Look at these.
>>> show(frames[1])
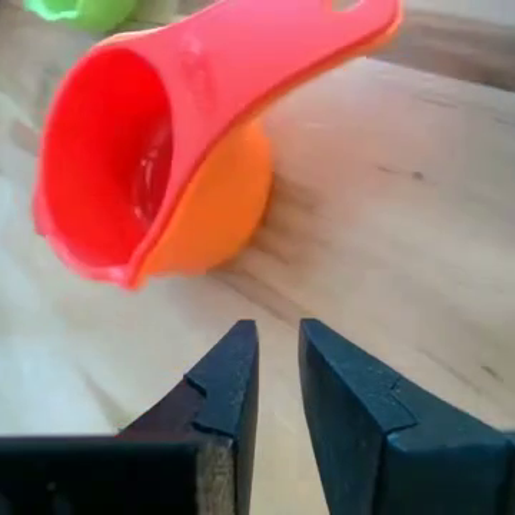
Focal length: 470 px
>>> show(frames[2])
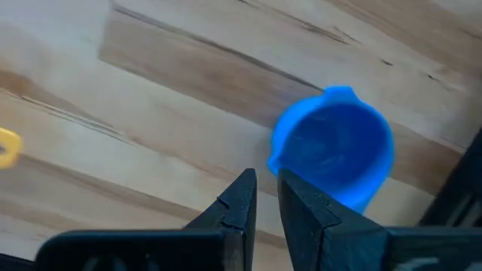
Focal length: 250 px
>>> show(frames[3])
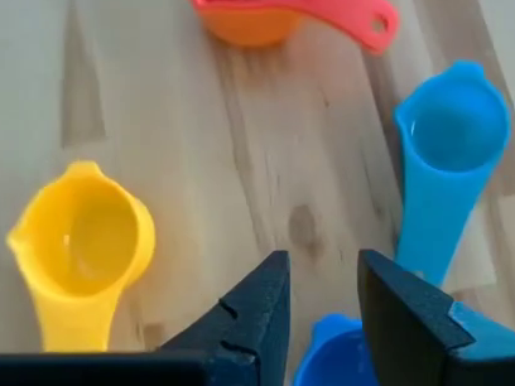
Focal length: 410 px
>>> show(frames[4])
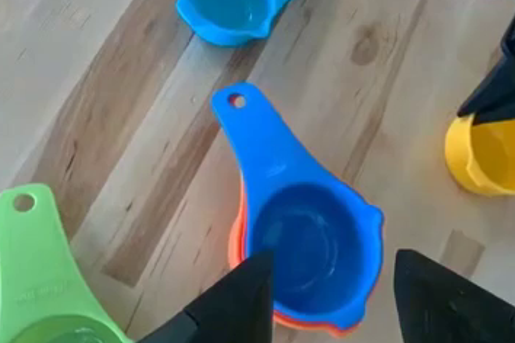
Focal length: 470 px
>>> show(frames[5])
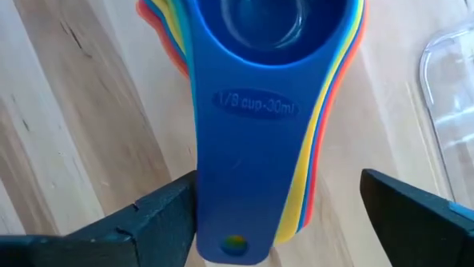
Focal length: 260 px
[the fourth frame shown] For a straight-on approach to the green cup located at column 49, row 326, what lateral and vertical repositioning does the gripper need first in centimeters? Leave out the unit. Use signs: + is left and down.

(13.6, 9.0)

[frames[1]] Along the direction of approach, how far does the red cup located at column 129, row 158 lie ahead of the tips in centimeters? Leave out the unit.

10.3

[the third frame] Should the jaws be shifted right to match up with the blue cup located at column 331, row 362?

yep

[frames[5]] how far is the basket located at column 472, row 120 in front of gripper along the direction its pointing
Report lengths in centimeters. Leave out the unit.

6.7

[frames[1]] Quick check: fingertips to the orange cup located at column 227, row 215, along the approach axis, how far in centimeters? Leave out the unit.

5.9

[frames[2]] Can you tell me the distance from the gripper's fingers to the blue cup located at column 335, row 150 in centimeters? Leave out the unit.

10.7

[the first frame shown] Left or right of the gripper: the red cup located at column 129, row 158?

left

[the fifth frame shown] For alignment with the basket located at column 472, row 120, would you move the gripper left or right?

right

